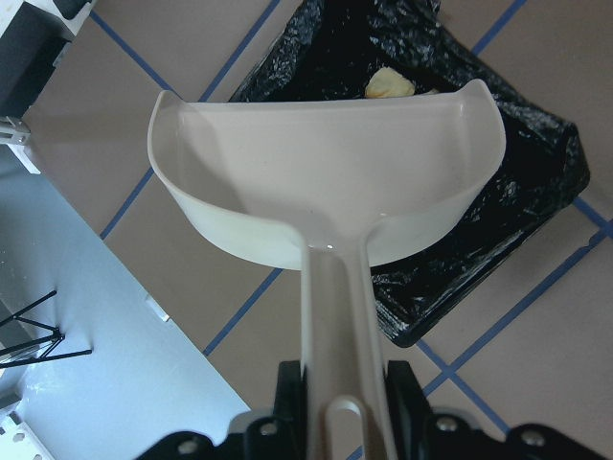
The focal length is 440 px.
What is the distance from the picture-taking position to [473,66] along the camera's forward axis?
388 millimetres

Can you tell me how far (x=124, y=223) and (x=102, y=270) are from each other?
105.6cm

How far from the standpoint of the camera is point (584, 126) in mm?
477

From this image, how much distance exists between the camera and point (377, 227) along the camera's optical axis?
0.604 ft

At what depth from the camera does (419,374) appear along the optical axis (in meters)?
0.544

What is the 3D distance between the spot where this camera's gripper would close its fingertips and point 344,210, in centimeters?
9.6

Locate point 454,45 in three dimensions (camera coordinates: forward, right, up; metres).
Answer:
(0.391, 0.128, 0.164)

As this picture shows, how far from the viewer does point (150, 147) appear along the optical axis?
0.218 metres

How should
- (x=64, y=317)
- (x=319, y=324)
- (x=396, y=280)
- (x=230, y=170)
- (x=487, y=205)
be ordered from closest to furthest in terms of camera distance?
(x=319, y=324) < (x=230, y=170) < (x=487, y=205) < (x=396, y=280) < (x=64, y=317)

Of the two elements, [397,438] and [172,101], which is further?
[172,101]

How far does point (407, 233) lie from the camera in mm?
202

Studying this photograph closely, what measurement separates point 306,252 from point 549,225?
1.363 ft

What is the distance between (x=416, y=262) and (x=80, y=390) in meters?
1.660

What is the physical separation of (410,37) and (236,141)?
25.3 centimetres

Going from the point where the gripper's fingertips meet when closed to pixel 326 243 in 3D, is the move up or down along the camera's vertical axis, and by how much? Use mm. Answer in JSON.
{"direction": "up", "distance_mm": 52}

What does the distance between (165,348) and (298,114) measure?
57.69 inches

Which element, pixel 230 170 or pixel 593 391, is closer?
pixel 230 170

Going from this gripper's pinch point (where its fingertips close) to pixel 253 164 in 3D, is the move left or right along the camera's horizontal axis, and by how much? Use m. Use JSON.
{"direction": "left", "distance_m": 0.042}

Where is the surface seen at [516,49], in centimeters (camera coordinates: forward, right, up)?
(49.3, 23.1, 20.3)

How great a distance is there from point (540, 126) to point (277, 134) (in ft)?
0.805

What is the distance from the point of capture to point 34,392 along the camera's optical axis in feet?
5.730

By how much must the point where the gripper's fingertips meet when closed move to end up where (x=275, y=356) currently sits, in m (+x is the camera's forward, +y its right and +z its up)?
(0.441, -0.058, -0.111)

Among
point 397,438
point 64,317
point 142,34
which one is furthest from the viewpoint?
point 64,317

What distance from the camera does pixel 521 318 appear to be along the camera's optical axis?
0.506 meters

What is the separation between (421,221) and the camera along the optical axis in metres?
0.199

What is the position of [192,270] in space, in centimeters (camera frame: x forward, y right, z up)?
(63.4, -16.7, -5.6)

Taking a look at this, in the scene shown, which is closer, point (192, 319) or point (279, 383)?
point (279, 383)
